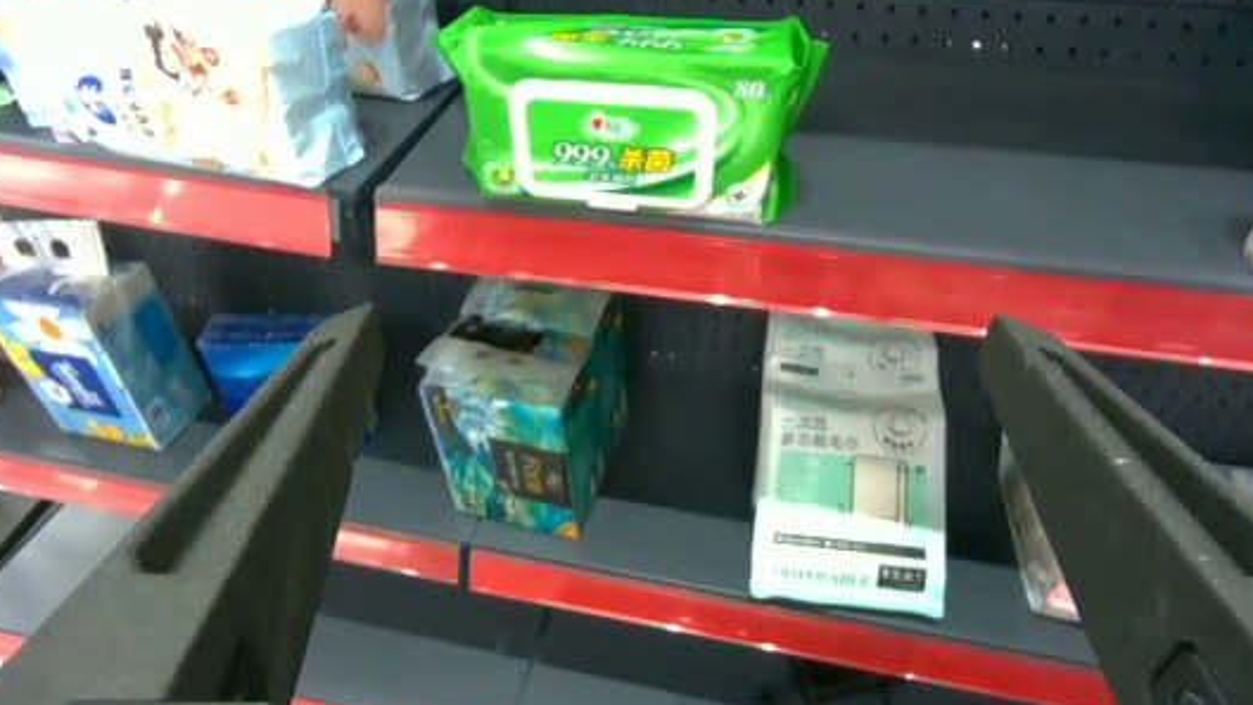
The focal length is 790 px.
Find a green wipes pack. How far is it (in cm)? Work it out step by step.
Position in the image: (630, 110)
Opposite edges: (466, 112), (796, 120)
Size in pixels = sqrt((796 - 466)**2 + (120 - 112)**2) = 330 px
True size ~ 18.1 cm
Distance from the camera = focal length * true size / size in pixels = 790 * 18.1 / 330 = 43.3 cm
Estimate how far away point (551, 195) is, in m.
0.46
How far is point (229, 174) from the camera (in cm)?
49.3
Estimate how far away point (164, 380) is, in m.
0.79
